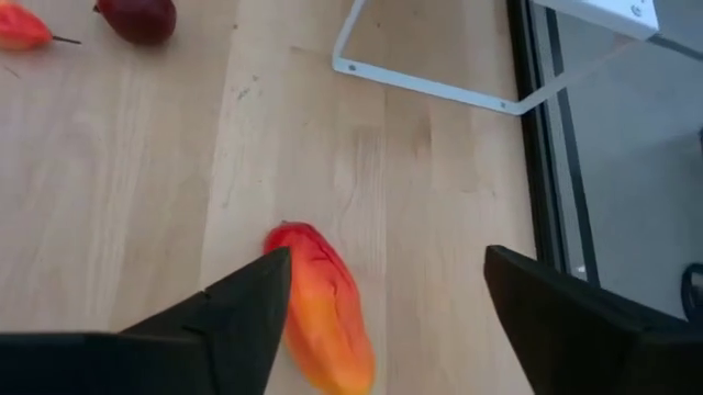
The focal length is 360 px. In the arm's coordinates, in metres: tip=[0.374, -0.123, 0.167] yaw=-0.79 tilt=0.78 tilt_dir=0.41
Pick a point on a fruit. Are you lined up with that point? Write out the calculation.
Fruit: pixel (324, 316)
Going straight down, the gripper lands at: (306, 295)
Gap right in the image ≈ 0.011 m
Gap up in the image ≈ -0.011 m
Image right, in the arm's axes = (cos(yaw), sin(yaw)) = (cos(-0.79), sin(-0.79)) = (0.704, -0.710)
Image up, in the arm's axes = (-sin(yaw), cos(yaw)) = (0.710, 0.704)
Move = gap right · image right + gap up · image up = 0.011 · (0.704, -0.710) + (-0.011) · (0.710, 0.704) = (0.000, -0.016) m
Goal = tip + move = (0.374, -0.123) + (0.000, -0.016) = (0.374, -0.139) m
Distance to move = √(0.000² + (-0.016)²) = 0.016 m
Lined up (within 0.02 m)? 0.016 < 0.02, so yes
